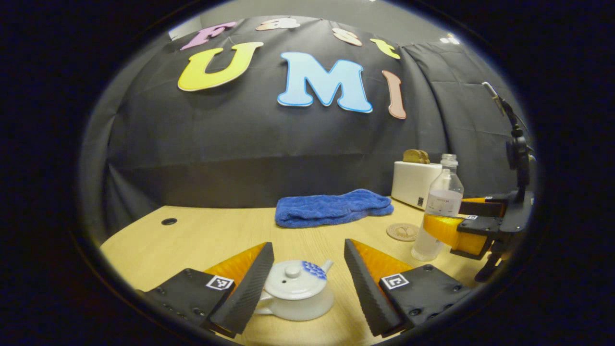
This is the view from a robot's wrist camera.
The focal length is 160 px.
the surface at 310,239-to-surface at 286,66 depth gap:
0.124 metres
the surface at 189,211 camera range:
0.421 metres
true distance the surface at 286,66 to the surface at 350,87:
0.271 metres
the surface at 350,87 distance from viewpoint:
0.502 metres
